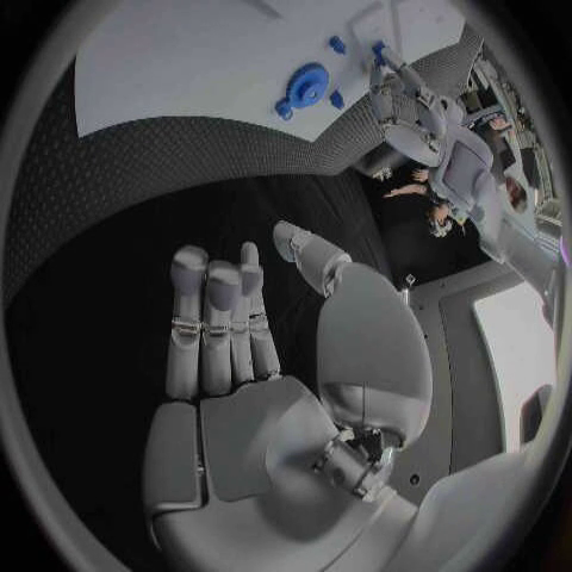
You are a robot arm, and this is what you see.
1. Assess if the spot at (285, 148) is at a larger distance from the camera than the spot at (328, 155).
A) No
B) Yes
A
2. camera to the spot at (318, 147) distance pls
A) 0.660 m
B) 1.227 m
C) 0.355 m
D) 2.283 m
C
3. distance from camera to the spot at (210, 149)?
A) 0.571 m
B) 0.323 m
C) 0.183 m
C
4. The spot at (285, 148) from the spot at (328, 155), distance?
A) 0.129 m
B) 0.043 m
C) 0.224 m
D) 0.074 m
C
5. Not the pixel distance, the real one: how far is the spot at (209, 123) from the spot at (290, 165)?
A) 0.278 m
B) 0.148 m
A
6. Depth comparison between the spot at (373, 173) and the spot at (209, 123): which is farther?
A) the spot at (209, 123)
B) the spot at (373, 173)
B
